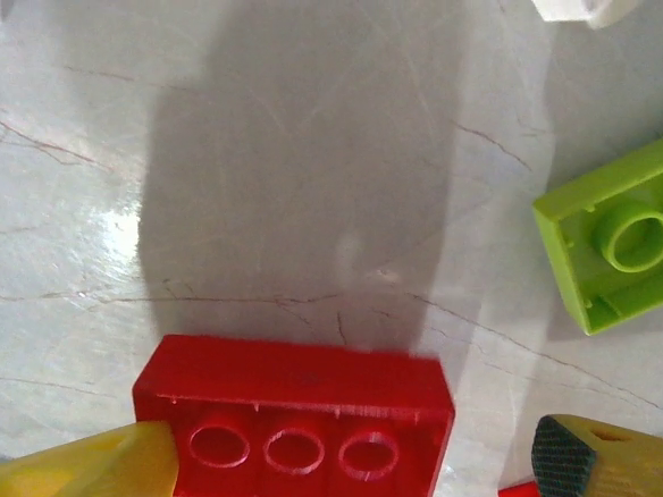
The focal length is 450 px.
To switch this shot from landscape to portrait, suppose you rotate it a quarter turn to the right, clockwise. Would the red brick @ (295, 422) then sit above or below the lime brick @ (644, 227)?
above
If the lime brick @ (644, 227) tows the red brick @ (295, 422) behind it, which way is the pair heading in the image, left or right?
right
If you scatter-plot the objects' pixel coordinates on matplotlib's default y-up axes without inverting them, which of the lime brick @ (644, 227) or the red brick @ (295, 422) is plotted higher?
the red brick
